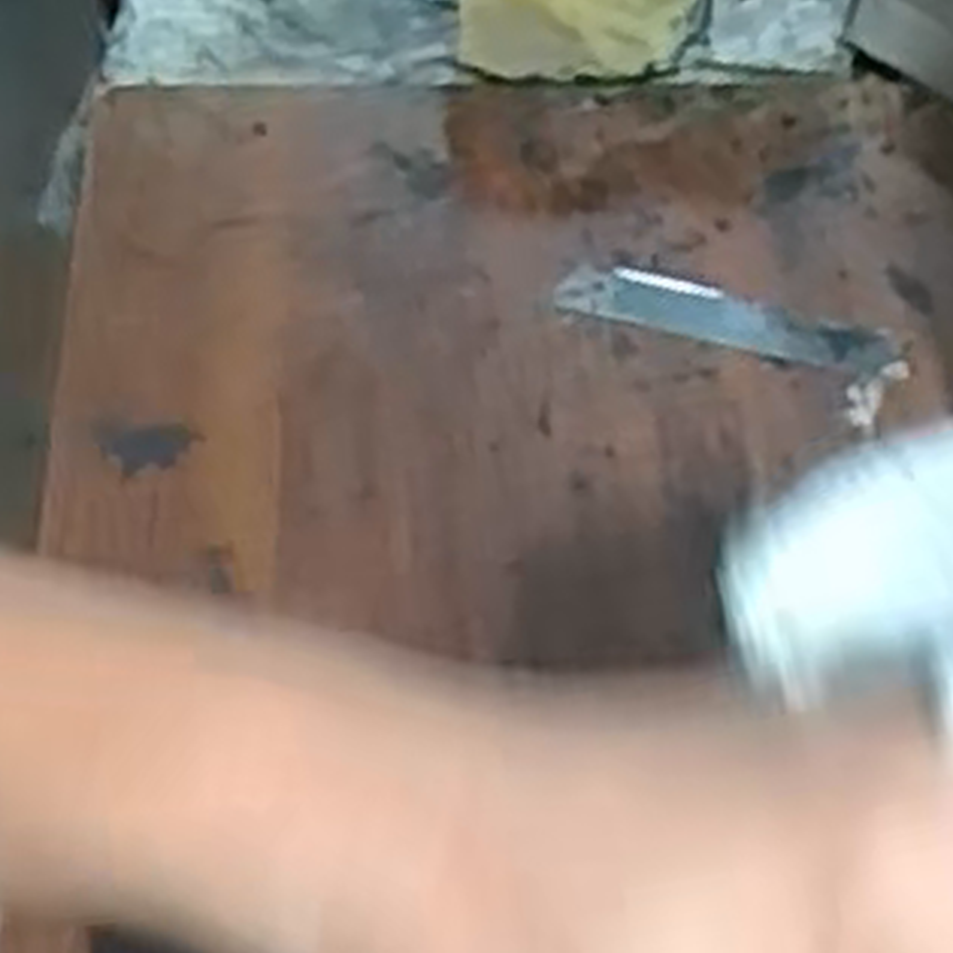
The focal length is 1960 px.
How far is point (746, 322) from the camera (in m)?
0.566
